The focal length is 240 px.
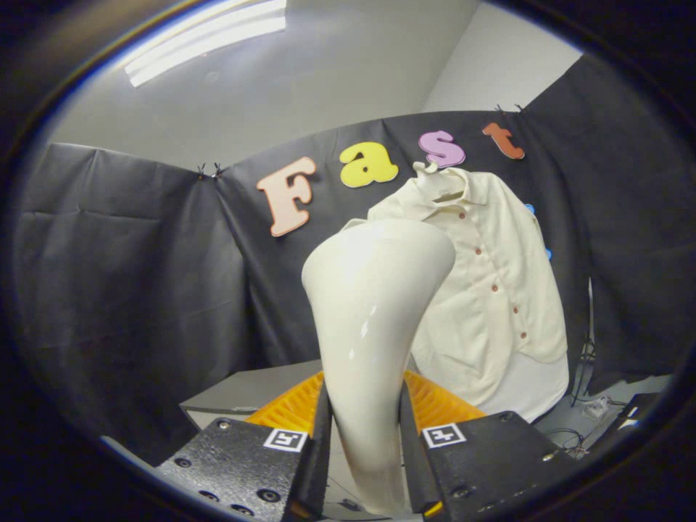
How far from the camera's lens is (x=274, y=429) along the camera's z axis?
0.209ft

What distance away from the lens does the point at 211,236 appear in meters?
0.78

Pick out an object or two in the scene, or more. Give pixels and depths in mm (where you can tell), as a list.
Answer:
- hanger (436, 192)
- shirt (498, 290)
- steamer (371, 320): 107 mm
- table (237, 395)

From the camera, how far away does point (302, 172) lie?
84.3 cm

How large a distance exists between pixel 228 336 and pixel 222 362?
3.96 inches

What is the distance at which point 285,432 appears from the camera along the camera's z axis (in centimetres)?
6.3

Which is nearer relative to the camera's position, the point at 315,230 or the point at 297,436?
the point at 297,436

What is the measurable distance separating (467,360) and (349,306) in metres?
0.41

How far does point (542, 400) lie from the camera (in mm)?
294

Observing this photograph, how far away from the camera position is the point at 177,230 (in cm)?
67.8

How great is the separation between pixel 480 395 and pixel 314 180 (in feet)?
2.99

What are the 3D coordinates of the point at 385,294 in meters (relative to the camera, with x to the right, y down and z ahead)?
(0.018, 0.018, 0.110)

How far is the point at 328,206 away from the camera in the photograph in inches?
31.92

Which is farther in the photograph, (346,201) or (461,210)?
(346,201)

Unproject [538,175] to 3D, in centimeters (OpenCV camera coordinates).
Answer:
(90.1, -49.6, 79.7)

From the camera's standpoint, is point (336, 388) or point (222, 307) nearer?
point (336, 388)

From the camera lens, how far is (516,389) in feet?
1.15

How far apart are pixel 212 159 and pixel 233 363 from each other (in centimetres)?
108.2
